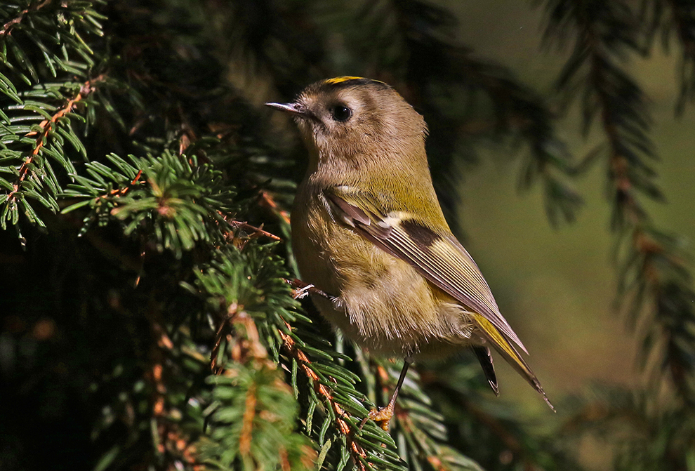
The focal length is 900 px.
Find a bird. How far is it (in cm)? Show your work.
Pixel: (386, 236)
Endpoints: (316, 84), (495, 393)
Span in the image = √((495 - 316)² + (393 - 84)²) = 357 px
Real span ≈ 7.3 cm
Depth = focal length · real span / span in the image = 900 · 7.3 / 357 = 18.4 cm
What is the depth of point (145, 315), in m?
0.165
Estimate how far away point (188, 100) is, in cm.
16.6
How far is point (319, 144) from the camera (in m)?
0.202
